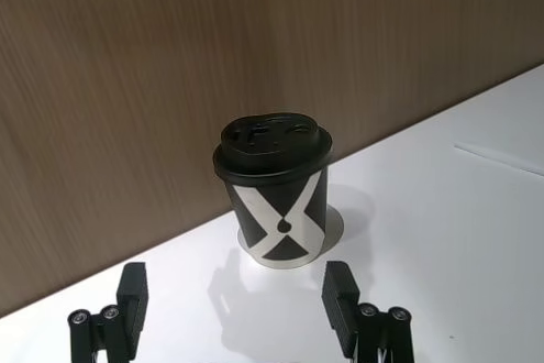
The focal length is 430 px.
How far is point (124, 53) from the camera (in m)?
0.337
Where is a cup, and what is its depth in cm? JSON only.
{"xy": [270, 157], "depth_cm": 29.2}
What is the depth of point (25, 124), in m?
0.324
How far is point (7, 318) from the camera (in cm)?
36.7
